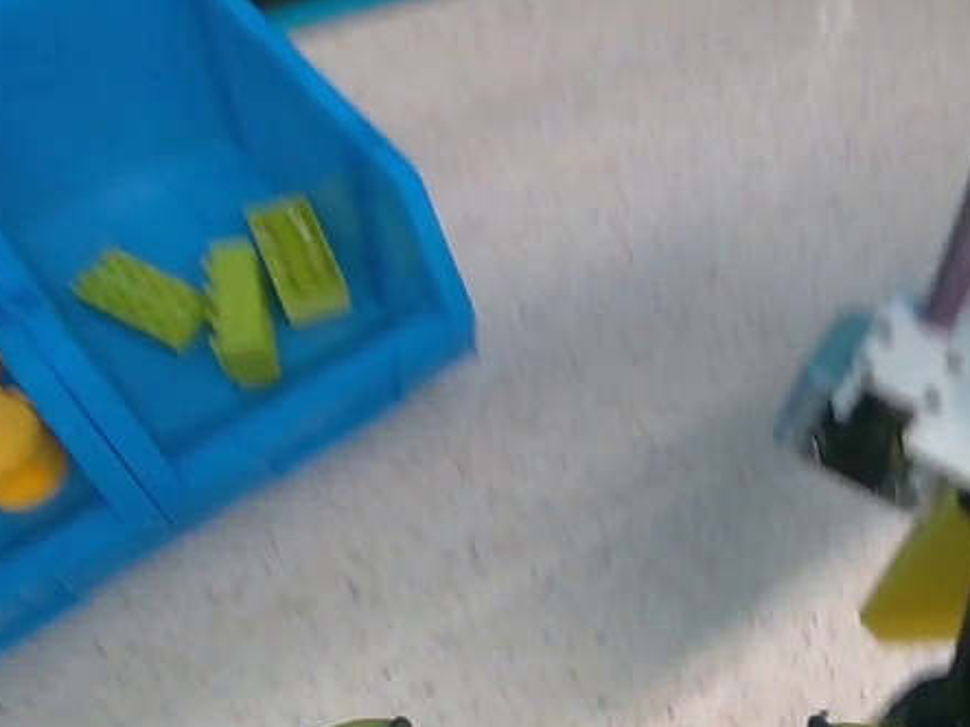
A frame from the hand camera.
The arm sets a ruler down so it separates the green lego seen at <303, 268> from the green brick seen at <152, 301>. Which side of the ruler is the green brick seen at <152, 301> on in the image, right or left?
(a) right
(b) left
(b) left

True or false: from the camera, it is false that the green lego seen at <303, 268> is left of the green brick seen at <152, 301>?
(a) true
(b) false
(a) true

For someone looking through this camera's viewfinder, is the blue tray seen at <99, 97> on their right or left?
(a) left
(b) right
(a) left

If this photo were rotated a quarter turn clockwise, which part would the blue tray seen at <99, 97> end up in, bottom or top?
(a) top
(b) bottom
(a) top

